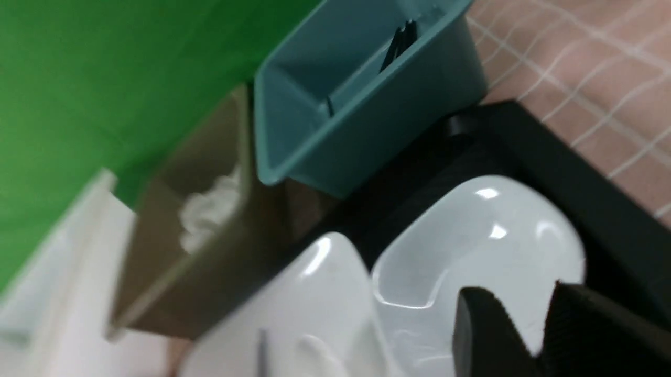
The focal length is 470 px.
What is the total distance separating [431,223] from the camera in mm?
328

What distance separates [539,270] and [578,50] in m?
0.199

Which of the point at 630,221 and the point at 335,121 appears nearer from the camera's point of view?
the point at 630,221

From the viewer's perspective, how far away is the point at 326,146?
15.22 inches

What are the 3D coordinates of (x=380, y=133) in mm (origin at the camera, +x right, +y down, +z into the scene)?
(30, -54, 402)

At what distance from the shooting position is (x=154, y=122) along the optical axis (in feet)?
2.160

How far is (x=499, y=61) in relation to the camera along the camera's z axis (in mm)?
440

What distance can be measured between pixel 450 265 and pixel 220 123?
1.454 ft

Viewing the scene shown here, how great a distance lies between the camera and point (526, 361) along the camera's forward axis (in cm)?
7.4

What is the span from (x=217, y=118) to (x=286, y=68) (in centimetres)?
12.2

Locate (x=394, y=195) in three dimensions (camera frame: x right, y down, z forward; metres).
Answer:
(0.044, -0.002, 0.423)

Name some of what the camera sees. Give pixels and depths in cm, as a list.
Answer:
- plate (314, 298): 40.9 cm
- dish (472, 235): 32.1 cm

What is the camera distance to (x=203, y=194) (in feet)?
2.348

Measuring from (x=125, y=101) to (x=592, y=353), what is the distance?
659 mm

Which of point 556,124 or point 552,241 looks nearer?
point 552,241

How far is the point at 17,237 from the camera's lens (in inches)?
28.42

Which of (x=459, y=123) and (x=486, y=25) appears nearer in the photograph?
(x=459, y=123)

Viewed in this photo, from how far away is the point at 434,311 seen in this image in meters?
0.312
